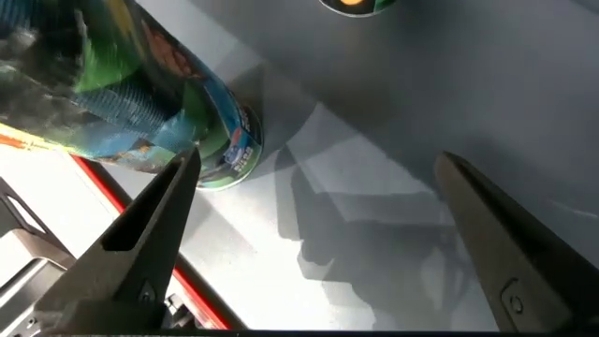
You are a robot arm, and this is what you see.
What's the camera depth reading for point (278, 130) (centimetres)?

23.3

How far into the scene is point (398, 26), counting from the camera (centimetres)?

23.6

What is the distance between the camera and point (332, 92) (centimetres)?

23.3

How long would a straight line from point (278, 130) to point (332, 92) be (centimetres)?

5.0

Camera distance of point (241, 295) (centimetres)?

21.1

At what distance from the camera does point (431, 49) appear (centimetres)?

22.8

